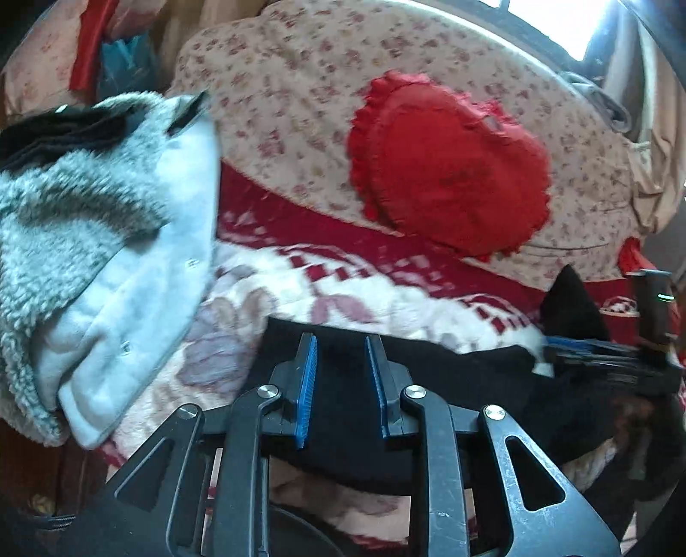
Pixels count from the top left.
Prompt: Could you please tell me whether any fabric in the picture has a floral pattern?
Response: Yes, there is fabric with a floral pattern in the picture.

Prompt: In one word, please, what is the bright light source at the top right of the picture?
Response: Window

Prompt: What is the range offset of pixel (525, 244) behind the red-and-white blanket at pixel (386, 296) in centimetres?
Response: 21.1 cm

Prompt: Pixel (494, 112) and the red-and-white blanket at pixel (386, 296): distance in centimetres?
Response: 39.0 cm

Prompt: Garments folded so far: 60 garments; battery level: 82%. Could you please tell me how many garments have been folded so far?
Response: 60 garments

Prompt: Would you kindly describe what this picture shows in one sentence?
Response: A gripper with two dark jaws is held over black cloth on a red-and-white patterned blanket, with a red ruffled cushion resting against a floral backrest and a fluffy grey garment or blanket on the left.

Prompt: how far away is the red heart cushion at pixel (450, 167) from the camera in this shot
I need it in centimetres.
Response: 38.0 cm

